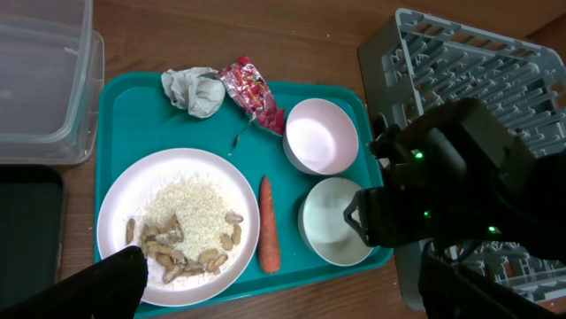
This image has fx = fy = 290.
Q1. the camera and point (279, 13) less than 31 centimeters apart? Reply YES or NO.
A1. NO

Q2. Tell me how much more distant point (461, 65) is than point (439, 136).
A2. 39.6 centimeters

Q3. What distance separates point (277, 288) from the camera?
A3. 37.1 centimeters

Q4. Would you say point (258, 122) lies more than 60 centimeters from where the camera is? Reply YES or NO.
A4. NO

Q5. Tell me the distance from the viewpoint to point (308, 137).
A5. 45.3 centimeters

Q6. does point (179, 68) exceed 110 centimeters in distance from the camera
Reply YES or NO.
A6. NO

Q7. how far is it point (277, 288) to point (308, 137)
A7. 22.2 centimeters

